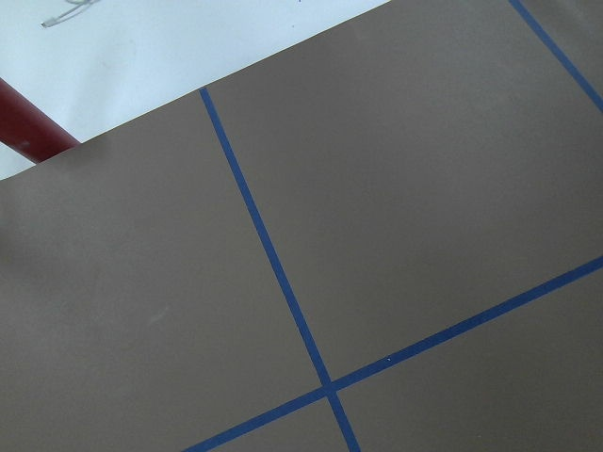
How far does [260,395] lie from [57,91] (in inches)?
22.65

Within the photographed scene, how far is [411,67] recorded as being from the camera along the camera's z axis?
0.534 metres

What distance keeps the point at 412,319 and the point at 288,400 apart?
0.486 feet

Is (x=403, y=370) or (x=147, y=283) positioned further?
(x=147, y=283)

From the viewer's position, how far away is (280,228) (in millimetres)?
494

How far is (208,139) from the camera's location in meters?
0.542

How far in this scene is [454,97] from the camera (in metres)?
0.514

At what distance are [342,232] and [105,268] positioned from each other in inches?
10.96

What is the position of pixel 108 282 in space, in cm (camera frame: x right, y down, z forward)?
(-22.1, 6.2, 50.3)

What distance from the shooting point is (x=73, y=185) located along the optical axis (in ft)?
1.800

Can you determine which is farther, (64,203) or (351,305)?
(64,203)

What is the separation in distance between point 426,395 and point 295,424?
0.130 metres

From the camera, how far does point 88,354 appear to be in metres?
0.480

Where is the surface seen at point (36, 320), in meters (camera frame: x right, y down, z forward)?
(-0.304, 0.107, 0.501)

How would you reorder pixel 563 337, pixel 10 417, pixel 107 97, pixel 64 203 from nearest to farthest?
pixel 563 337 → pixel 10 417 → pixel 64 203 → pixel 107 97

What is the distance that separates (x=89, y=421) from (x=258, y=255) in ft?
0.813

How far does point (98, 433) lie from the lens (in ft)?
1.486

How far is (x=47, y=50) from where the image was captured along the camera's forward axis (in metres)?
0.722

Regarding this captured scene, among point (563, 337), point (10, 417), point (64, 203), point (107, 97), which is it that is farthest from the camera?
point (107, 97)

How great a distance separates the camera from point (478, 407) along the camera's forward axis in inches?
16.18

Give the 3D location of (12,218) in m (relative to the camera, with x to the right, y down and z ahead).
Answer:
(-0.362, -0.011, 0.547)

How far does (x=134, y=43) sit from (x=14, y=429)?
56.6cm

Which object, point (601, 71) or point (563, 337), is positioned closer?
point (563, 337)
